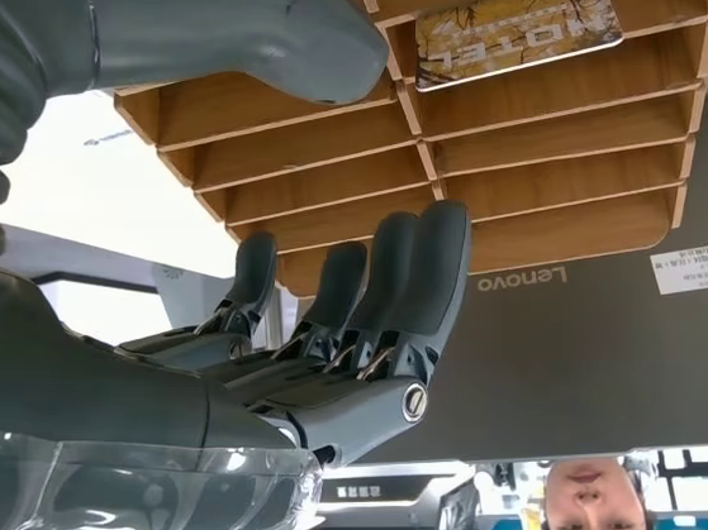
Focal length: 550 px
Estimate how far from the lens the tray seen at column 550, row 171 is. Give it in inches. 8.9 in.
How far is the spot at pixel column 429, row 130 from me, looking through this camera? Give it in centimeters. About 19.9 cm.
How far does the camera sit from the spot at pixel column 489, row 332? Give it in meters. Estimated at 0.347 m.
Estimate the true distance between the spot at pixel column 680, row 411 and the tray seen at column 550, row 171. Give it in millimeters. Roughly 155 mm in a straight line.
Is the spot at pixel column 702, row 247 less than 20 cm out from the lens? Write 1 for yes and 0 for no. 0
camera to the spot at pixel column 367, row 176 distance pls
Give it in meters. The spot at pixel column 367, row 176 sits about 0.230 m away.
